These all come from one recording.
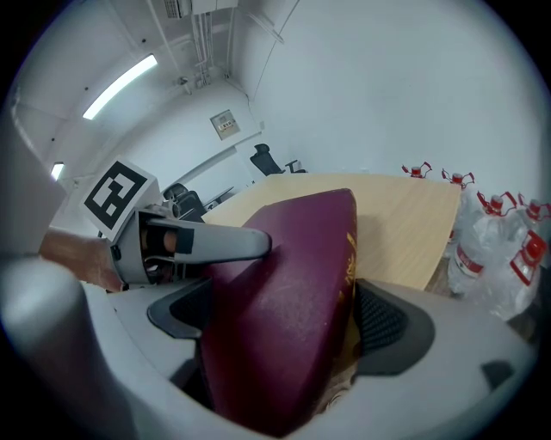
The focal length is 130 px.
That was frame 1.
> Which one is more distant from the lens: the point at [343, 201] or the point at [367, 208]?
the point at [367, 208]
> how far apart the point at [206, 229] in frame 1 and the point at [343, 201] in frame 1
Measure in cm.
13.0 cm
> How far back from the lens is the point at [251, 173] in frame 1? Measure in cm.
276.6 cm
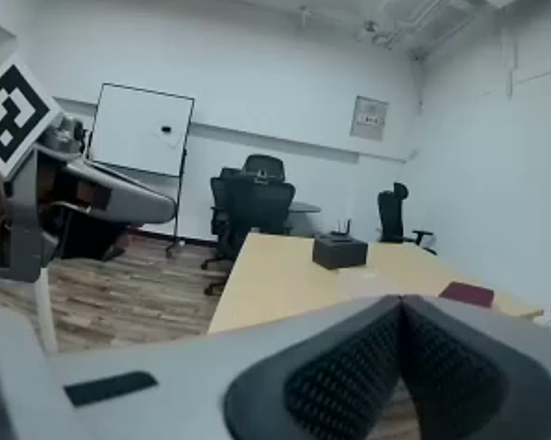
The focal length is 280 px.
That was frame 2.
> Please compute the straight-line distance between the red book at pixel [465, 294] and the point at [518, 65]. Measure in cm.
208.5 cm
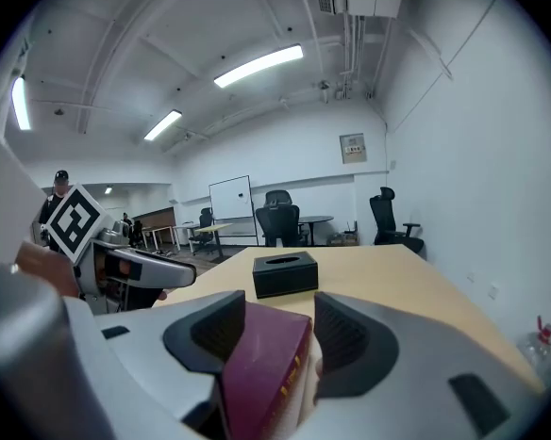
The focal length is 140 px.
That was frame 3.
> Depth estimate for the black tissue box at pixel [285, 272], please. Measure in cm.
40.9 cm
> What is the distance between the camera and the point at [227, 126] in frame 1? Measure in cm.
225.8 cm
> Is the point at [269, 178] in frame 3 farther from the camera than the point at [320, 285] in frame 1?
yes
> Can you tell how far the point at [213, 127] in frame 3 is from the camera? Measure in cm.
293.7 cm
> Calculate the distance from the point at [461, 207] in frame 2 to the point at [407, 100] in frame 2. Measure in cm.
186.5 cm
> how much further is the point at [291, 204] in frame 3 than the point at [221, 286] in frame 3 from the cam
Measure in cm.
100.9 cm
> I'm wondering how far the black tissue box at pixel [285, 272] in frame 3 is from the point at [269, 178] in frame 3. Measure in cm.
270.7 cm
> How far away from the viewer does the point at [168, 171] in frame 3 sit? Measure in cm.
364.1 cm
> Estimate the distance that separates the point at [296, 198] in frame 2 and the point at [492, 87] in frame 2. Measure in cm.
259.9 cm
